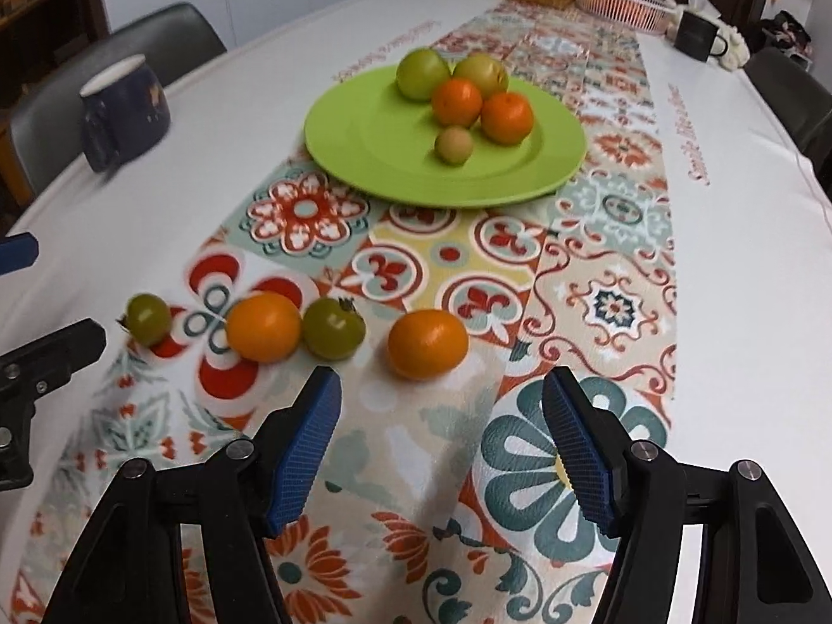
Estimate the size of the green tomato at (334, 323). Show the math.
Physical size ≈ 2.7 cm
Edges: (334, 298), (334, 359)
Size in the image = 359 − 298 = 61 px
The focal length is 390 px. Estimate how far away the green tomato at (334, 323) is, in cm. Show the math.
Distance from the camera = focal length × physical size / size in the image = 390 × 2.7 / 61 = 17.3 cm
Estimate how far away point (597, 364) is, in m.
0.179
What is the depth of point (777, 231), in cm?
26.2
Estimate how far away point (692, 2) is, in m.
0.636
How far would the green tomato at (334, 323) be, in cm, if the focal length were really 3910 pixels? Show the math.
Distance from the camera = focal length × physical size / size in the image = 3910 × 2.7 / 61 = 173.1 cm
